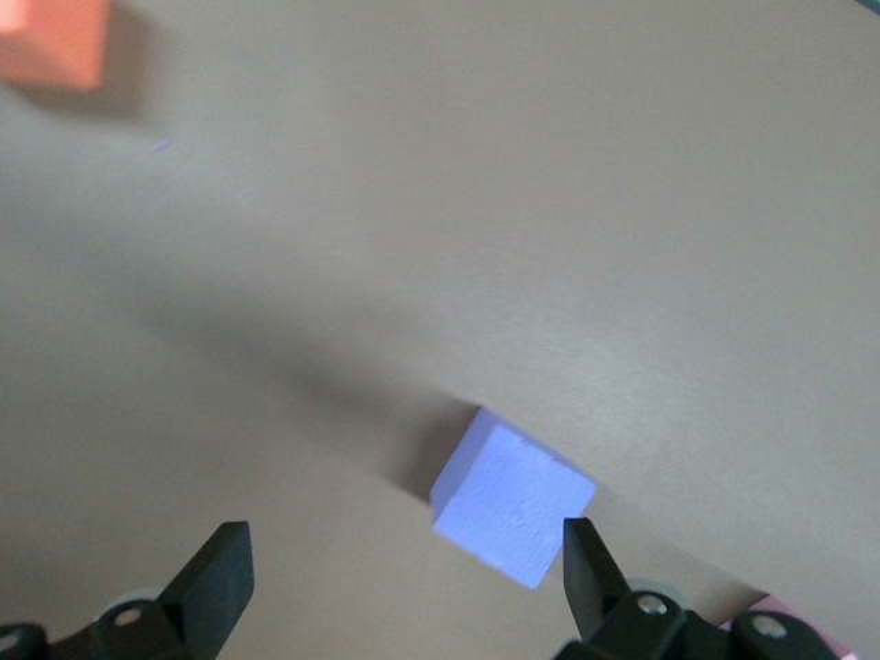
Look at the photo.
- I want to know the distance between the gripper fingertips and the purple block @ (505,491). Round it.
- 10cm
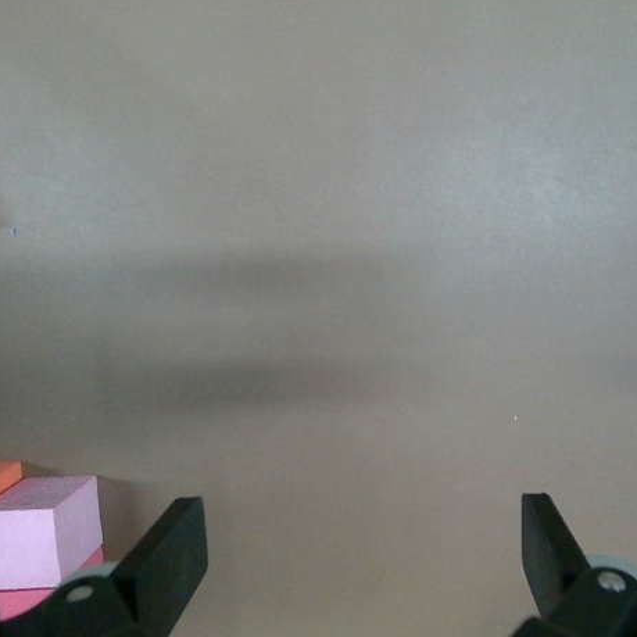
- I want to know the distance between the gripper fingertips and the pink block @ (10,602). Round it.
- 41cm
